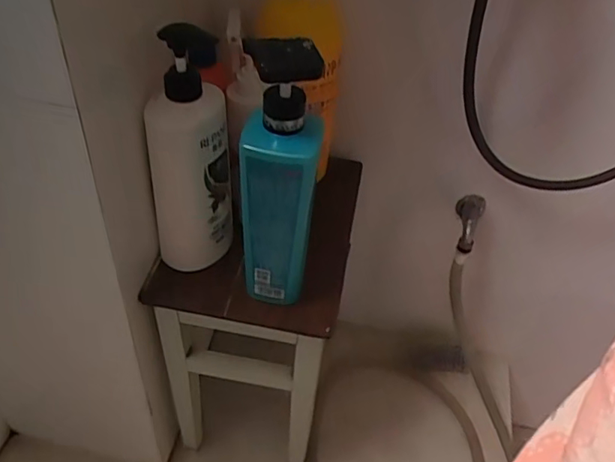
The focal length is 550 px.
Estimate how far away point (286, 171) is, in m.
0.503
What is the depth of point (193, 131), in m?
0.560
